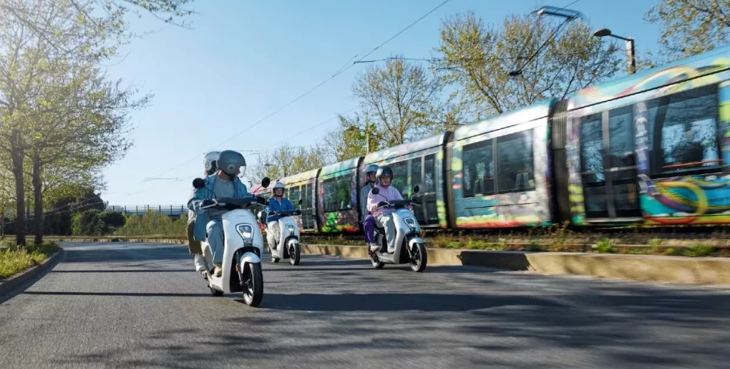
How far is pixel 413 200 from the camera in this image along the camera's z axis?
30.2 ft

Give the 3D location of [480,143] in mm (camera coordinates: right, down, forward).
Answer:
(2532, -909, 13617)

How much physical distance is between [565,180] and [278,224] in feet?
17.9

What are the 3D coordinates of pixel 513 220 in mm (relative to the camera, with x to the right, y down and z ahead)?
(3001, 736, 12484)

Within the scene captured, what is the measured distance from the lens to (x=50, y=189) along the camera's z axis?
39812 mm

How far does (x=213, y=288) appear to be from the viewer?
6691 mm

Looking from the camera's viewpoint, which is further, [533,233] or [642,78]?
[533,233]

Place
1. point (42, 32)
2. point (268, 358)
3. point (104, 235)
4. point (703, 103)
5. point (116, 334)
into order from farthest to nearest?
point (104, 235) → point (42, 32) → point (703, 103) → point (116, 334) → point (268, 358)

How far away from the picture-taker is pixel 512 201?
492 inches

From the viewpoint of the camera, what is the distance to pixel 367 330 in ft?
15.0

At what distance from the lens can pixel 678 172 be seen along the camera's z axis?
8.95 meters

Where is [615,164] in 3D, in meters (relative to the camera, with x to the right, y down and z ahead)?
(4.06, -0.33, 10.04)

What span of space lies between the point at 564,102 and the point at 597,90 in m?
0.85

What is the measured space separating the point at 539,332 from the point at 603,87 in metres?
7.48

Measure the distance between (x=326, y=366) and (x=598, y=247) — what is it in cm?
584

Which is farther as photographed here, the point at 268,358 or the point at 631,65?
the point at 631,65

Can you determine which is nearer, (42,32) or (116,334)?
(116,334)

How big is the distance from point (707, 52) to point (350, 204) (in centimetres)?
1284

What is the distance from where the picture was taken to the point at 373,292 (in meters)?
6.77

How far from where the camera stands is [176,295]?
7234 mm

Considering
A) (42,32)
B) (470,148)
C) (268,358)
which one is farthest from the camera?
(470,148)

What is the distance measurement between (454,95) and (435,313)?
27889 millimetres

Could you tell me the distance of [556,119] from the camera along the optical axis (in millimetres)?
11445
